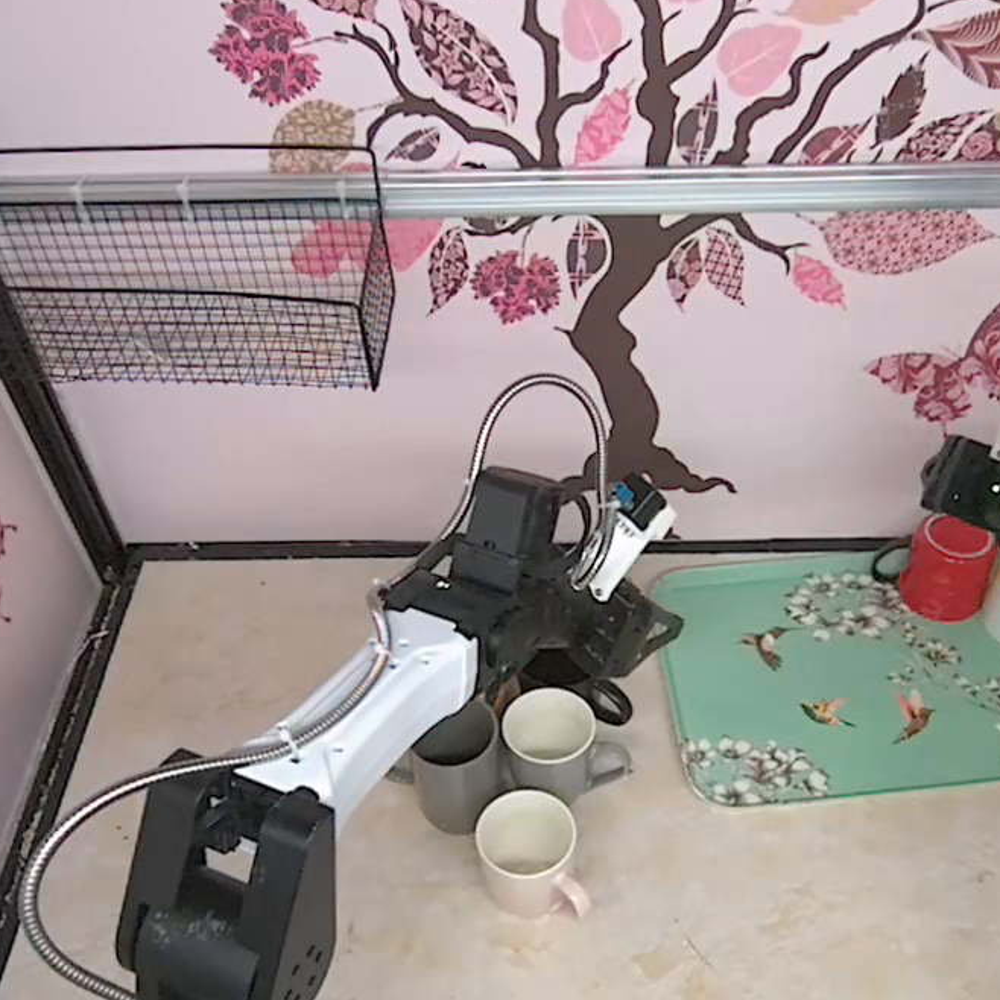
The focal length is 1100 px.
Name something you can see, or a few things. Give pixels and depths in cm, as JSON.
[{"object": "black wire basket", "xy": [297, 245], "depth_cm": 95.4}]
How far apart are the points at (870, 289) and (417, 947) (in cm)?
73.9
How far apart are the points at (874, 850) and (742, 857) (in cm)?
12.1
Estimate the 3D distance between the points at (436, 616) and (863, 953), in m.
0.50
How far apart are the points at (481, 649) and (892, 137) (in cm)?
59.7
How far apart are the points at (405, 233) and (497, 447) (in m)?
0.36
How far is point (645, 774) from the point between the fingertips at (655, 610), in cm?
19.1
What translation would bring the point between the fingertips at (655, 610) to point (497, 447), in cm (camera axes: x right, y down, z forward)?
-11.7, -10.3, -18.4
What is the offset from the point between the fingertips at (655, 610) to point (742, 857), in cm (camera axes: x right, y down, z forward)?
8.2, 22.0, 6.4
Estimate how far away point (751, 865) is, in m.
0.99
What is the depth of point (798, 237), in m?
1.01
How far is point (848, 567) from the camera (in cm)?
120.6
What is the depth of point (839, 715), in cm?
108.5
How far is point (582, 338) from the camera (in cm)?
108.5
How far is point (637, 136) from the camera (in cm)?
93.2
